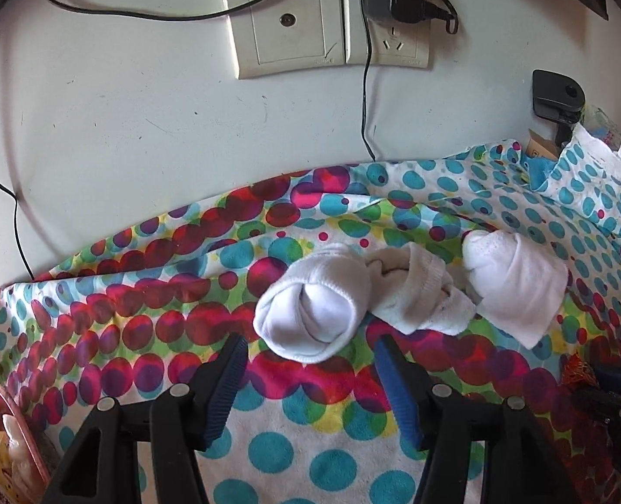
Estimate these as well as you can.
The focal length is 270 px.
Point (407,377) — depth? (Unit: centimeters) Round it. 8 cm
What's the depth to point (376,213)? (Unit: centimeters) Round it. 22 cm
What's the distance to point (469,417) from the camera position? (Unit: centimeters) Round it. 6 cm
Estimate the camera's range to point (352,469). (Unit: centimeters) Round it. 10 cm
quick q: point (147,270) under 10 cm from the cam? Nope
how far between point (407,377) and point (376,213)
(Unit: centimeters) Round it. 16 cm
